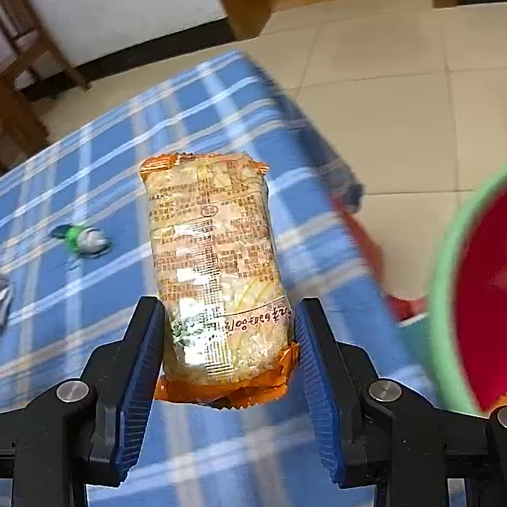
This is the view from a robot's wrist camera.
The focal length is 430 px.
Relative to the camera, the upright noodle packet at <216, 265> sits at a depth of 12.6 cm.
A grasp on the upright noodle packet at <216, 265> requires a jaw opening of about 3.7 cm.
